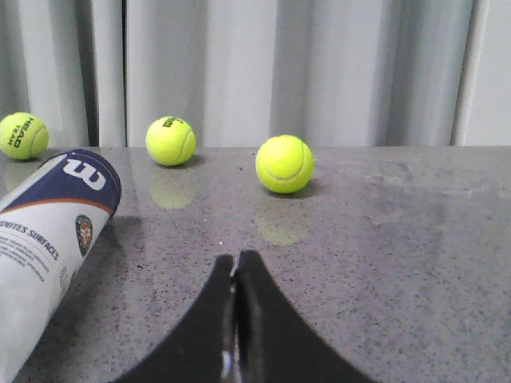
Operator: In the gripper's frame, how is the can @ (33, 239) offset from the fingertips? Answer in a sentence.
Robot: Go 121 mm to the left, 51 mm down and 113 mm forward.
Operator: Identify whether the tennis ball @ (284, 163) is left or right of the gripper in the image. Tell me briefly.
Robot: Right, I think.
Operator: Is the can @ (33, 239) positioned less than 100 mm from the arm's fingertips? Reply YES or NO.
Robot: NO
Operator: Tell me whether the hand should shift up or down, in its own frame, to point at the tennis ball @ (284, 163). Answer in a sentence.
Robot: The gripper should go down.
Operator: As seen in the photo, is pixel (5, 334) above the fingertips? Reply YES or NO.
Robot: NO.
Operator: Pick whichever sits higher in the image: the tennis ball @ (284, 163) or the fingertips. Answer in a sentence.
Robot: In the image, the tennis ball @ (284, 163) appears higher than the fingertips.
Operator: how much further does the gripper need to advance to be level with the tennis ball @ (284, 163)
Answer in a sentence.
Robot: It's 326 mm.
